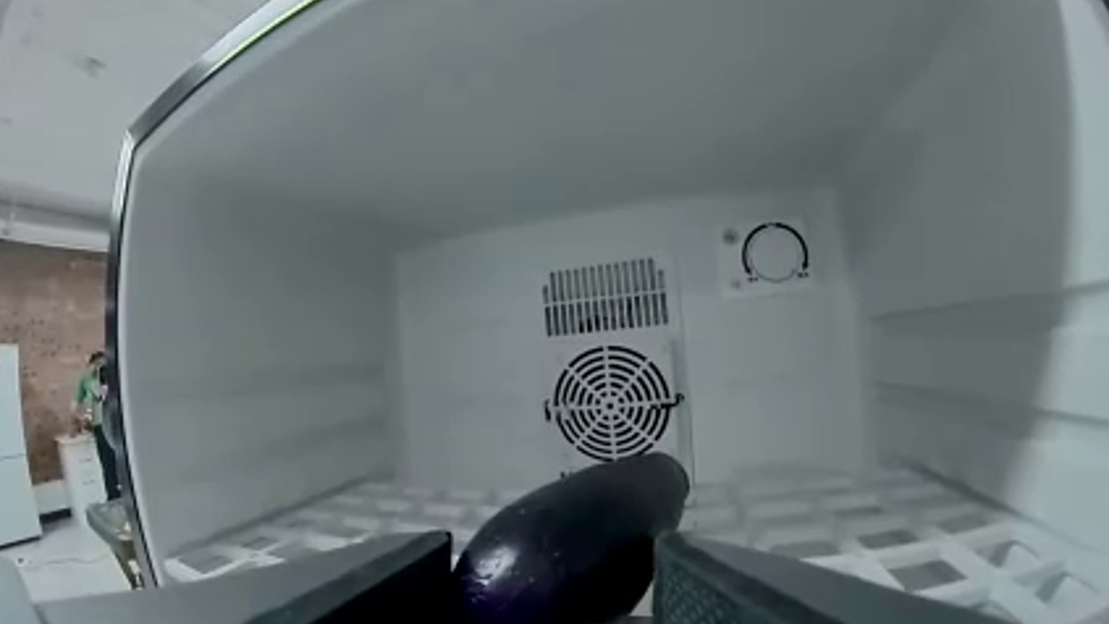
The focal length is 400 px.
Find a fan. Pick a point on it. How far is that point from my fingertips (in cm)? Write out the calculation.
Where the fingertips would meet: at (524, 525), depth ≈ 10.7 cm
Fan: at (612, 397), depth ≈ 26.3 cm
Forward = object depth − fingertip depth = 26.3 − 10.7 = 15.6 cm
Right of the fingertips ≈ 4.9 cm
Down from the fingertips ≈ -1.4 cm
Total distance = √(forward² + right² + down²) = √(15.6² + 4.9² + (-1.4)²) = 16.4 cm
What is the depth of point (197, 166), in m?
0.147
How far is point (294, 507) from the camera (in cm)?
20.5
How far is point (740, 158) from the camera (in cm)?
20.4
